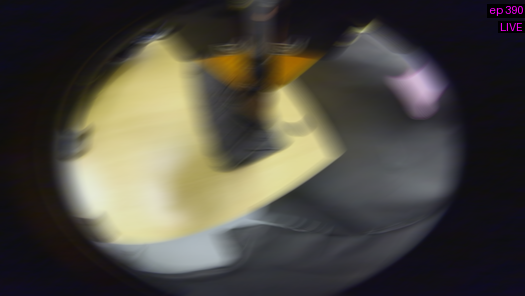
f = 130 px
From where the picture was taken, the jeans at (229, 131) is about 200 millimeters away.
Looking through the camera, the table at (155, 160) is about 167 millimeters away.
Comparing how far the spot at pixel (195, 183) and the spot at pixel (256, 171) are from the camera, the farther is the spot at pixel (256, 171).
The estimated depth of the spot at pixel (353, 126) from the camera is 392 millimeters.
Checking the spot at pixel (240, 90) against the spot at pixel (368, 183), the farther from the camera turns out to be the spot at pixel (368, 183).
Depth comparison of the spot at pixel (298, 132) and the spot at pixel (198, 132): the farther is the spot at pixel (298, 132).
